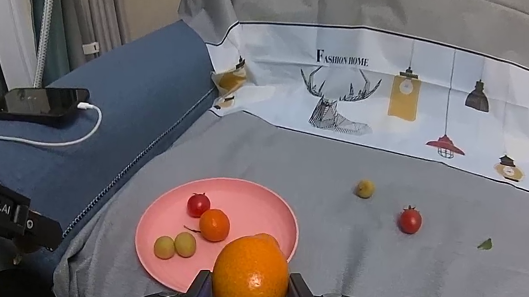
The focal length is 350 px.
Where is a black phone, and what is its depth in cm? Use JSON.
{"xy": [37, 105], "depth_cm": 39.2}
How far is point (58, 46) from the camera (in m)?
0.802
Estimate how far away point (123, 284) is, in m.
0.381
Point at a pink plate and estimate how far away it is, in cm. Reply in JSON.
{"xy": [253, 207], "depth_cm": 47.2}
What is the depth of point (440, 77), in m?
0.628
